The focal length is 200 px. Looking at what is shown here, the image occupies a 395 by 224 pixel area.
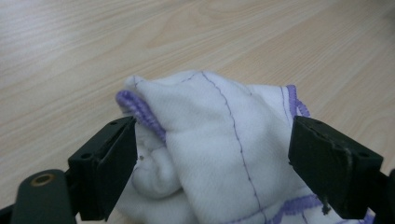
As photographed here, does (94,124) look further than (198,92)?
Yes

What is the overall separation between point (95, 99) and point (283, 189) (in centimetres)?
12.8

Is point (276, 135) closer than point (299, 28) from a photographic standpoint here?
Yes

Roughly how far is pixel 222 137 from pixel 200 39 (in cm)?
12.4

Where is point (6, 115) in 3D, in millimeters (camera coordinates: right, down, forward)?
(-119, 2, 125)

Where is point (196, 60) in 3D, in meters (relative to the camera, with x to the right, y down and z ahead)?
(-0.001, -0.045, 0.174)

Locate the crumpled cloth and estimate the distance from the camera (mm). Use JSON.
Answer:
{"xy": [214, 150], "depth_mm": 89}

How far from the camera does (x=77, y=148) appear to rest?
121 mm

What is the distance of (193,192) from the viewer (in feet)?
0.272

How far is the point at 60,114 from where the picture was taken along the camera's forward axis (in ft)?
0.429

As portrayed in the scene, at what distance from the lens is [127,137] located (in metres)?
0.084

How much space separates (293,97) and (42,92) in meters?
0.180

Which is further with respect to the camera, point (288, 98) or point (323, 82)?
point (323, 82)

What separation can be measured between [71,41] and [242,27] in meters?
0.158

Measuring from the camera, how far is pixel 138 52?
168mm

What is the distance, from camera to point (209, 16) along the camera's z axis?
209 mm

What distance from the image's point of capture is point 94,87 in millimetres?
145

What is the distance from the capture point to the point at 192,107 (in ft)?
0.318
